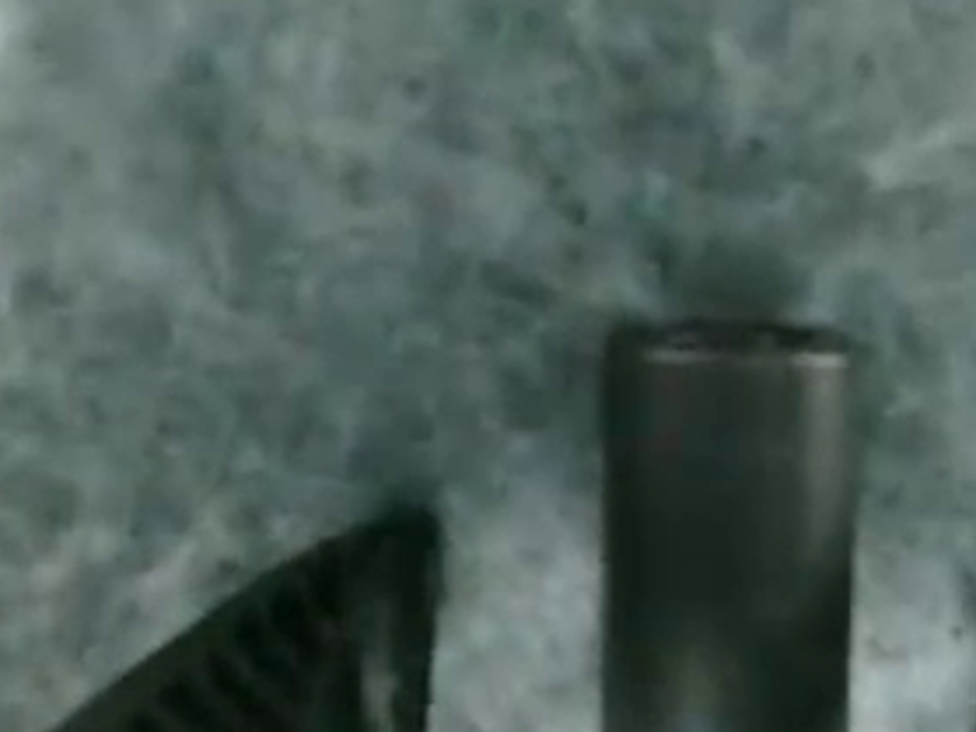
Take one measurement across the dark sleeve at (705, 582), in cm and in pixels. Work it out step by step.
Actual span ≈ 1.9 cm
Endpoints: (608, 582), (853, 584)
Span in pixels = √((853 - 608)² + (584 - 582)²) = 245 px
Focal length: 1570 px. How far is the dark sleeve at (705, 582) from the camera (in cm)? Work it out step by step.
Depth = focal length × actual span / span in pixels = 1570 × 1.9 / 245 = 12.2 cm
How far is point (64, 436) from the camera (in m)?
0.132
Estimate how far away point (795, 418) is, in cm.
11.7
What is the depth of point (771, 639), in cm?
11.9
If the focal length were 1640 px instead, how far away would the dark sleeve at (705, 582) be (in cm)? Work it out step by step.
Depth = focal length × actual span / span in pixels = 1640 × 1.9 / 245 = 12.7 cm
